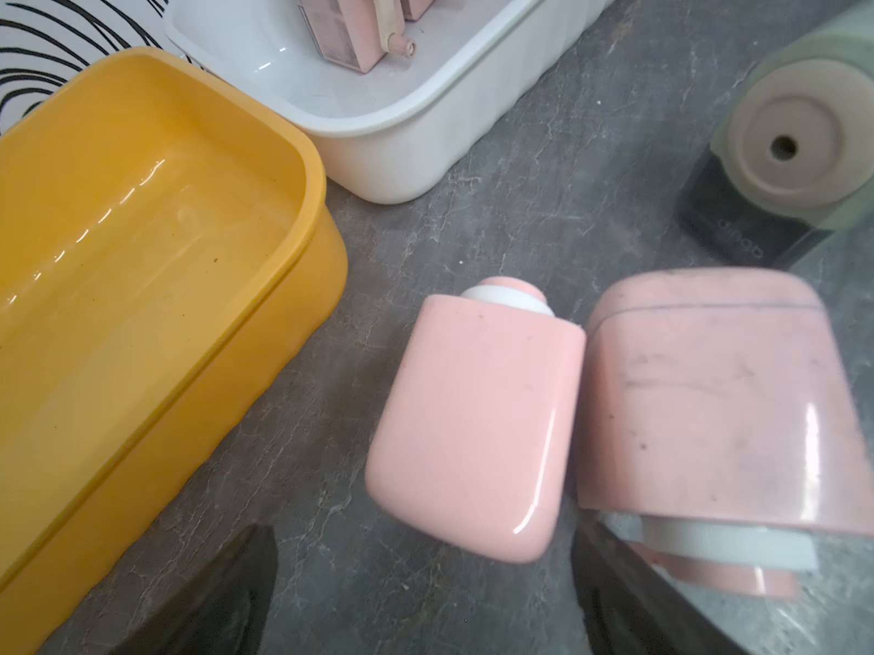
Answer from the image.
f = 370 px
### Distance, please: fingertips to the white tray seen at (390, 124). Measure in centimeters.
~15.4cm

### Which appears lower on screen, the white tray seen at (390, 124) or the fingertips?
the fingertips

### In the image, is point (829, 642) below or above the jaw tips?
below

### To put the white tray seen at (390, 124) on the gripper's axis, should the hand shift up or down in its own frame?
up

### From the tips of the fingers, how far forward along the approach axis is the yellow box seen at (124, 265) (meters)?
~0.194m

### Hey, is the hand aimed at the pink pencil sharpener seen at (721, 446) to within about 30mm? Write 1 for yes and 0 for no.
0

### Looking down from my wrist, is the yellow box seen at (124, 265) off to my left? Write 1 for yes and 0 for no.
1

